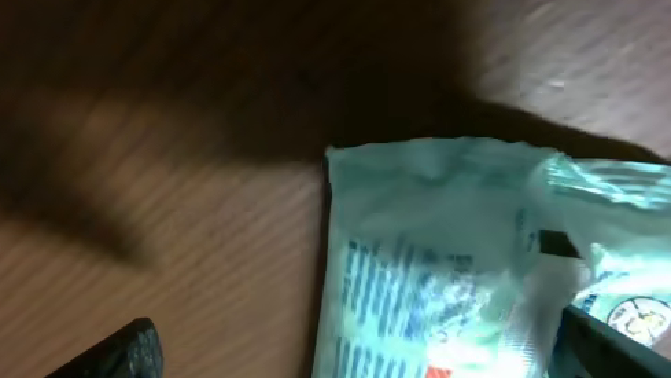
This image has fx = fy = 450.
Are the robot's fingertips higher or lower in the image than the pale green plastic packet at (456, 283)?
Lower.

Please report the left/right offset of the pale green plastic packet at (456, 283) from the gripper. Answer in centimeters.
Right by 2.2cm.

